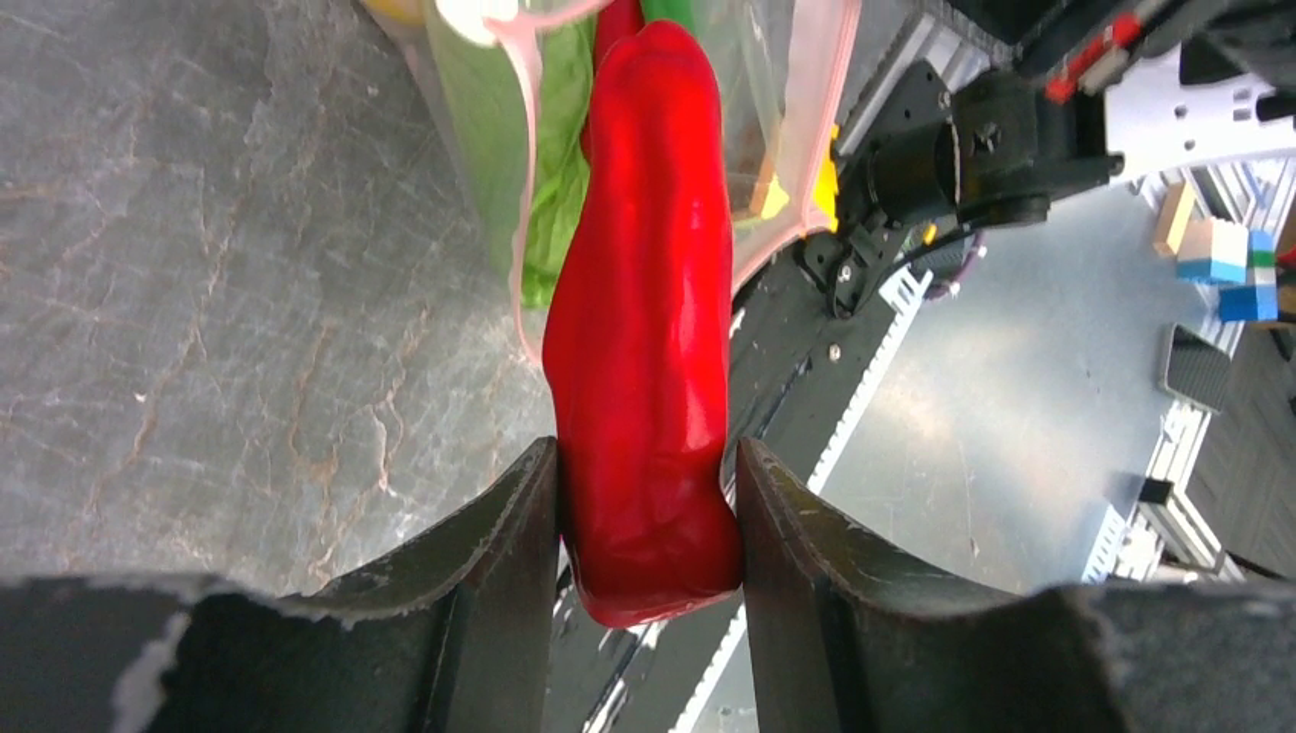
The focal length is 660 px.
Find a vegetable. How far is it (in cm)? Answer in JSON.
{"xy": [636, 332], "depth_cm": 13.6}
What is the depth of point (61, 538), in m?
0.26
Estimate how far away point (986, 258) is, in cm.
54.1
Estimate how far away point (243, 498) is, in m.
0.29
